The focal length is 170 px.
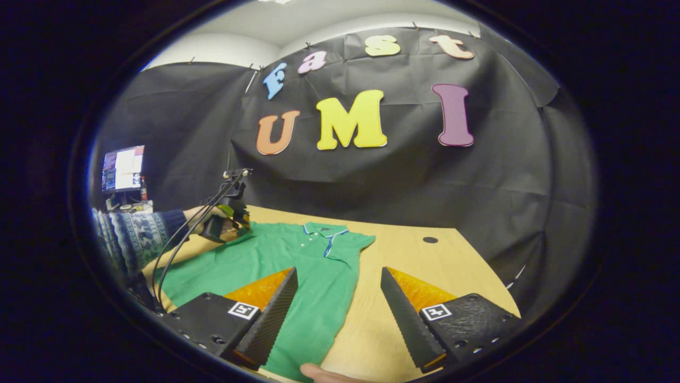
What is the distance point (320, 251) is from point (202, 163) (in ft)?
3.463

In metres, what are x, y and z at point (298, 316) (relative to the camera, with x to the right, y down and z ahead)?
(-0.070, 0.217, 0.198)

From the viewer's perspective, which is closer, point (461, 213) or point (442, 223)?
point (461, 213)

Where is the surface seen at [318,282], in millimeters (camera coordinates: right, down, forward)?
(-48, 197, 300)

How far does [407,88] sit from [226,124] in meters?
1.179

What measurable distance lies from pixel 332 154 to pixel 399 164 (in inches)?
12.04

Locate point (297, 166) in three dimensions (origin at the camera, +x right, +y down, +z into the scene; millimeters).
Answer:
(-225, -171, 825)

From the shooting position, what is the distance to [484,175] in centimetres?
47.0

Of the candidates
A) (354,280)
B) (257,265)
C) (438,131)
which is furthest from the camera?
(438,131)

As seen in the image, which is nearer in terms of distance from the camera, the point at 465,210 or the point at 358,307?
the point at 358,307

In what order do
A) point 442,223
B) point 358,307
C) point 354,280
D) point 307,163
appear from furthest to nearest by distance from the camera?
point 307,163, point 442,223, point 354,280, point 358,307

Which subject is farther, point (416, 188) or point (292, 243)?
point (416, 188)

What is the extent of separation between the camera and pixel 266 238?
0.490 m

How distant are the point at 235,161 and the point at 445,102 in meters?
1.249

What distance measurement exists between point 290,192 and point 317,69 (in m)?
0.846

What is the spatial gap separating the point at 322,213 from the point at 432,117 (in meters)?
0.702

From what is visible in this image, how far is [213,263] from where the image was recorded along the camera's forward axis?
0.304m

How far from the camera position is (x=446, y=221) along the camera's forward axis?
59.7 cm

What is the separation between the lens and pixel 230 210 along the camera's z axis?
1.319 feet

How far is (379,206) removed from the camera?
2.342 ft

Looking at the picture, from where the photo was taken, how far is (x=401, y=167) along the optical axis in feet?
2.090

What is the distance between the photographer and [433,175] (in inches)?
23.22

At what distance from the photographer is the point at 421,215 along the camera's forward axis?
2.114ft
